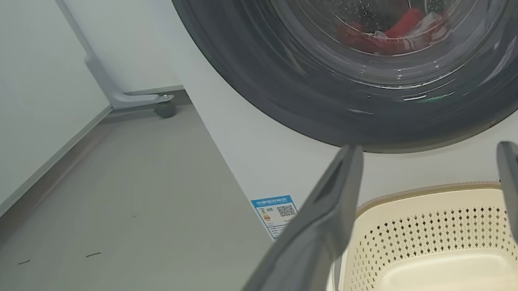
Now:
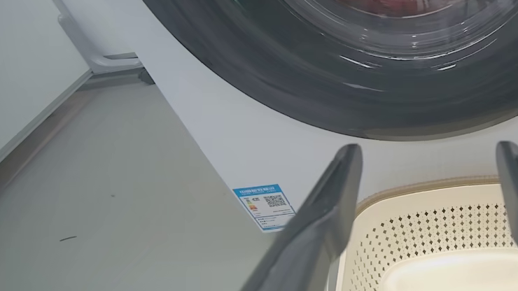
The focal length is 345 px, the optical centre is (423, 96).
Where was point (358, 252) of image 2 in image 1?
[358, 251]
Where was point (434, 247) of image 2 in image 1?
[424, 249]
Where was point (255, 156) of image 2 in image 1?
[272, 171]
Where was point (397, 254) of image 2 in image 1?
[392, 256]
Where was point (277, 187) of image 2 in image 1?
[289, 198]
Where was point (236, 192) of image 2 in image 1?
[254, 202]
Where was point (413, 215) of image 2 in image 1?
[405, 219]
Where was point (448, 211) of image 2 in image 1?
[434, 216]
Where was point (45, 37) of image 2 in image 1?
[74, 76]
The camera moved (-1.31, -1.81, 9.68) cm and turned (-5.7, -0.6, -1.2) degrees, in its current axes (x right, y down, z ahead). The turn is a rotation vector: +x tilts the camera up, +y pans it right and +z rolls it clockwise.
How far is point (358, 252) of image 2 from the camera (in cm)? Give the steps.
Same point in image 1: (358, 251)
Lens distortion: small
Without the rotation = (358, 251) rotated by (5.7, 0.6, 1.2) degrees = (361, 210)
Parallax in y = 210 - 252 = -42 px
Pixels from centre = 210 - 96 = 114 px
Depth = (focal length × move down - pixels from centre × move ahead) / parallax = (345 × (-1.81) - 114 × 9.68) / (-42) = (-624.45 - 1103.52) / (-42) = -1727.97 / (-42) = 41.1 cm
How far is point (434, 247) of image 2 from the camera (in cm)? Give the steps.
Same point in image 1: (424, 249)
Lens distortion: small
Without the rotation = (424, 249) rotated by (5.7, 0.6, 1.2) degrees = (425, 210)
Parallax in y = 210 - 247 = -37 px
Pixels from centre = 210 - 96 = 114 px
Depth = (focal length × move down - pixels from centre × move ahead) / parallax = (345 × (-1.81) - 114 × 9.68) / (-37) = (-624.45 - 1103.52) / (-37) = -1727.97 / (-37) = 46.7 cm
